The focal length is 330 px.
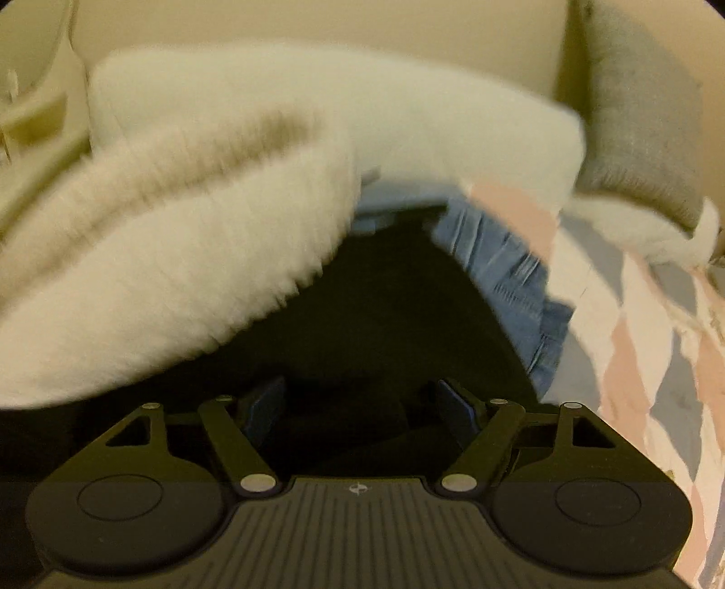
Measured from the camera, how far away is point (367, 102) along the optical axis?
383 millimetres

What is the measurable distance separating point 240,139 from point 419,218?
131 mm

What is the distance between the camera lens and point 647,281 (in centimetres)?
36.8

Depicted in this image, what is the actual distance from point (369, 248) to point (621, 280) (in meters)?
0.371

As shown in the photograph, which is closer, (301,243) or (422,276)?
(301,243)

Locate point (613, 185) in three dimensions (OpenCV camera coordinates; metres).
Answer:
(0.421, -0.209, 0.409)

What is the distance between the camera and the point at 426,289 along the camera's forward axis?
0.610 ft

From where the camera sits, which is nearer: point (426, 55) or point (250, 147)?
point (250, 147)

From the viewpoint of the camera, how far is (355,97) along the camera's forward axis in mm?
379

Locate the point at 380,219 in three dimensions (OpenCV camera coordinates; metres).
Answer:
(0.016, -0.062, 0.223)

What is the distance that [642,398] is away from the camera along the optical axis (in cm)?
27.8

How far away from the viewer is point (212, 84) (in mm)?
344

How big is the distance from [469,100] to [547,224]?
8.29 inches

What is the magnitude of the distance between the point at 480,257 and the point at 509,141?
0.946 feet

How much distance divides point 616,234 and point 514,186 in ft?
0.674

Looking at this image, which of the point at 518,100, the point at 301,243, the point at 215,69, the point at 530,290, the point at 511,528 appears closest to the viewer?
the point at 511,528

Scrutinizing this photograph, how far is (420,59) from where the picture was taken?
468 millimetres

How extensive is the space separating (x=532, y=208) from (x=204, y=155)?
0.403 meters

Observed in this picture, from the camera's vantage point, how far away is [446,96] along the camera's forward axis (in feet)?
1.303

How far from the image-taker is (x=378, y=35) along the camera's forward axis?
1.436 feet

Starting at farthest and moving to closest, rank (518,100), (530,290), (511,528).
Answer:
(518,100)
(530,290)
(511,528)

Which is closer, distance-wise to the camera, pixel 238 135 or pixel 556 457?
pixel 556 457

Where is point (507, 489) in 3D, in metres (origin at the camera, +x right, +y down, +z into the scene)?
(0.029, 0.034, 0.054)
